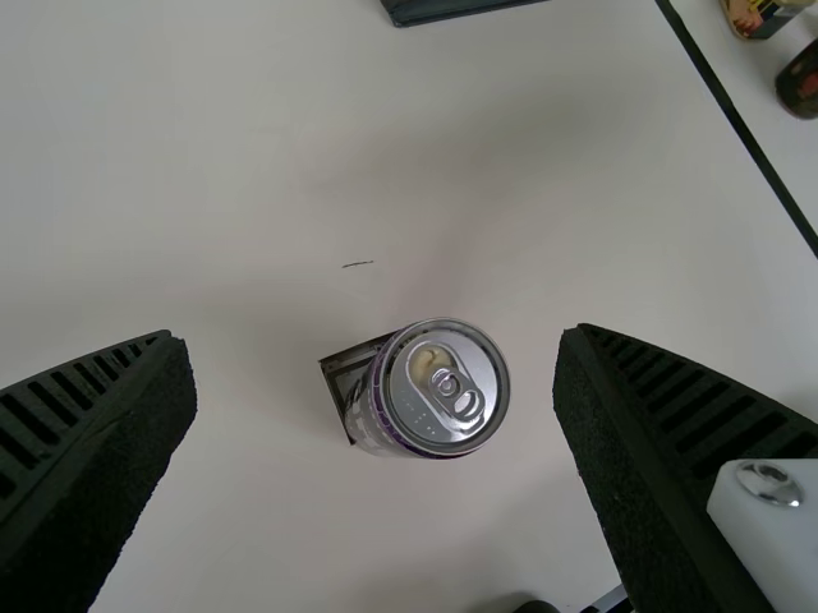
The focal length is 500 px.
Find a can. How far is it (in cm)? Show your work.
Position in the image: (430, 399)
Opposite edges: (427, 319), (427, 457)
Size in pixels = 457 − 319 = 138 px
True size ≈ 5.5 cm
Depth = focal length × true size ÷ size in pixels = 500 × 5.5 ÷ 138 = 19.9 cm
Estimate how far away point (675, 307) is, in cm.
41.1
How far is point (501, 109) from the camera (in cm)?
42.9
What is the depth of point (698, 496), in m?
0.07
